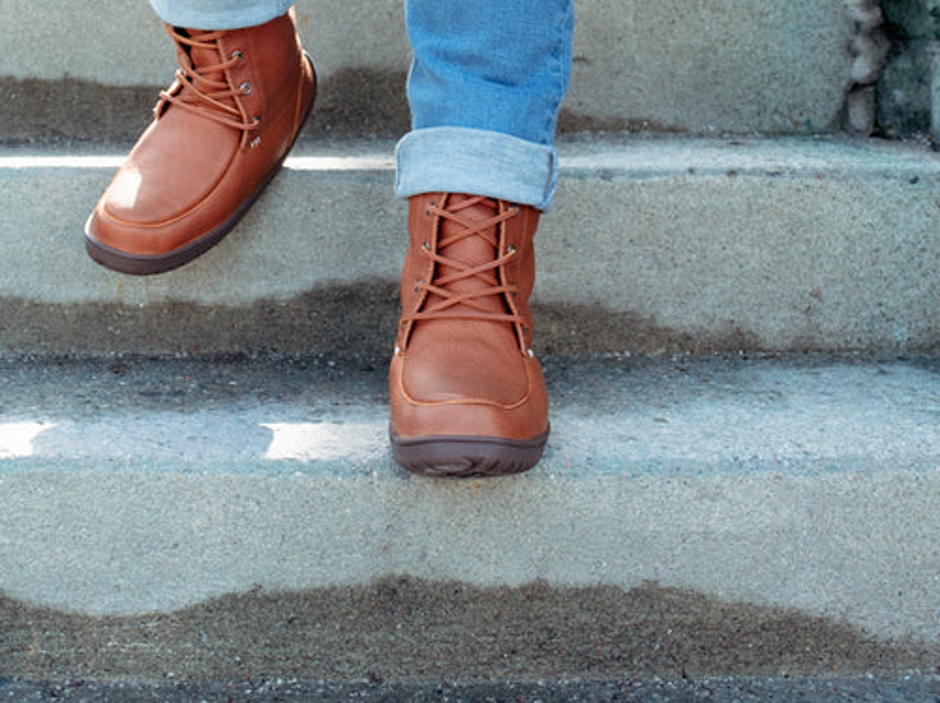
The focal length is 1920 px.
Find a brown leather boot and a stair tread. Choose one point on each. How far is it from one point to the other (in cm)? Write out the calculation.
Brown leather boot: pixel (468, 342), depth: about 146.5 cm
Stair tread: pixel (256, 409), depth: about 155.1 cm
Offset across the image: about 17.6 cm
Depth offset = 155.1 - 146.5 = 8.6 cm
Total distance = sqrt(offset across the image^2 + depth offset^2) = sqrt(17.6^2 + 8.6^2) = 19.6 cm
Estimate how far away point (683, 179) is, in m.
1.700
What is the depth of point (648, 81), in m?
1.986
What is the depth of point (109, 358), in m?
1.698
